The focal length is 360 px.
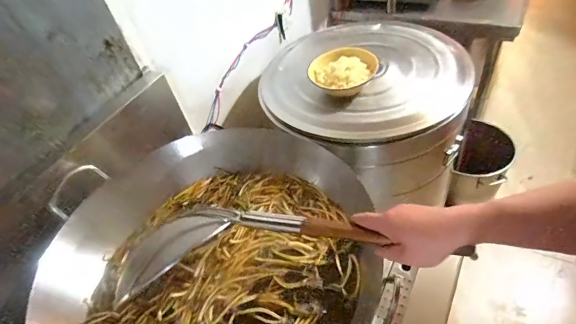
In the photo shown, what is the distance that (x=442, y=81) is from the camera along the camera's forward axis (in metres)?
1.01

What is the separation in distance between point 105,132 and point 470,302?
139.6 cm

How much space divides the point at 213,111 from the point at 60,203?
0.55 metres

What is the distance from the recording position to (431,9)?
1.49 metres

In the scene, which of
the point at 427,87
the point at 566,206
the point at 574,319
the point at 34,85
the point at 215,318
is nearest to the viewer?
the point at 566,206

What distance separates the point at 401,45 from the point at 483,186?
0.71 m

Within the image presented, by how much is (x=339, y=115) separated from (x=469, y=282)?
97.3 centimetres

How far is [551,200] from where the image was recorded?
1.247 feet

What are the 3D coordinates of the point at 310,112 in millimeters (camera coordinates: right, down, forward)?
(64, -132, 974)

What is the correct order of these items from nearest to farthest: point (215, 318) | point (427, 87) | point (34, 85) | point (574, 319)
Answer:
1. point (215, 318)
2. point (34, 85)
3. point (427, 87)
4. point (574, 319)

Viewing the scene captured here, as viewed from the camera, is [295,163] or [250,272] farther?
[295,163]

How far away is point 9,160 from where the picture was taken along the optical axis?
28.13 inches

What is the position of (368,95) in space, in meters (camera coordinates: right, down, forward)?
(0.219, -0.180, 0.970)

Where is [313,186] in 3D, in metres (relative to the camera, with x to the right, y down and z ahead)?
(0.057, 0.055, 0.777)

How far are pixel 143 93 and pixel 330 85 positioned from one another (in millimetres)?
463

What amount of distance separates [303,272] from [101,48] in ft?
2.08

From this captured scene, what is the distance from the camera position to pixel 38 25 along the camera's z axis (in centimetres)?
69.8

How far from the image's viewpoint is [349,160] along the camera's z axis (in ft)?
3.07

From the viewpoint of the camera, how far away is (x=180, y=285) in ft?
2.12

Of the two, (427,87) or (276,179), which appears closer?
(276,179)

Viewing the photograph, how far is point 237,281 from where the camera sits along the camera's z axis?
63.2 centimetres

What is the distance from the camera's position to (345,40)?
1246mm
